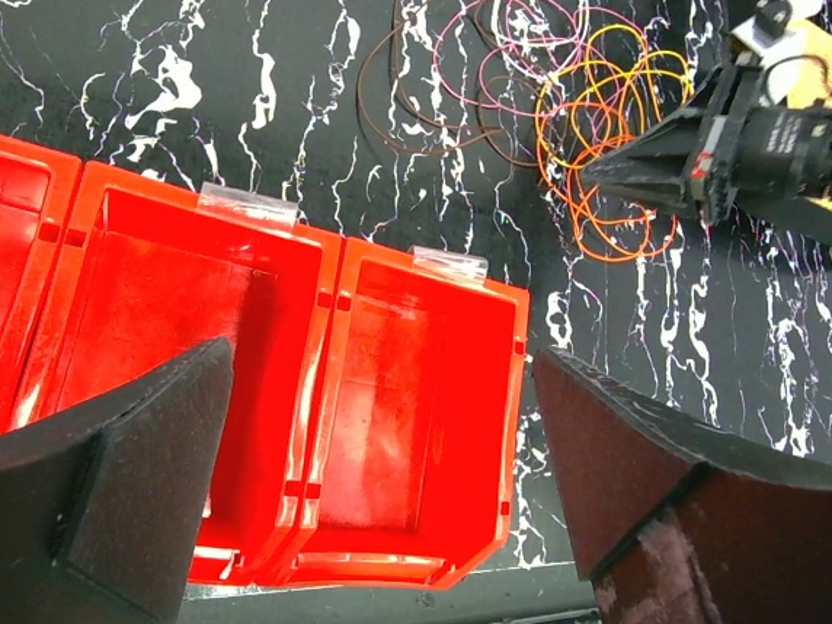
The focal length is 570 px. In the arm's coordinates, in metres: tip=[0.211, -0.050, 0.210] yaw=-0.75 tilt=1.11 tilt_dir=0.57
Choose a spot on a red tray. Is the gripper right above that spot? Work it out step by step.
Red tray: at (409, 496)
Where the gripper would land: (232, 372)
Offset right in the picture ~ 0.116 m
Offset up in the picture ~ -0.076 m
Picture right, in the arm's axes = (cos(yaw), sin(yaw)) = (cos(-0.75), sin(-0.75)) = (0.732, -0.682)
Picture up, in the arm's axes = (-sin(yaw), cos(yaw)) = (0.682, 0.732)
Move = offset right * picture right + offset up * picture up = 0.116 * (0.732, -0.682) + (-0.076) * (0.682, 0.732) = (0.033, -0.135) m
Target = tip + move = (0.211, -0.050) + (0.033, -0.135) = (0.244, -0.185) m
Distance to move = sqrt(0.033**2 + (-0.135)**2) = 0.139 m
Lined up (within 0.02 m)? 0.139 >= 0.02, so no
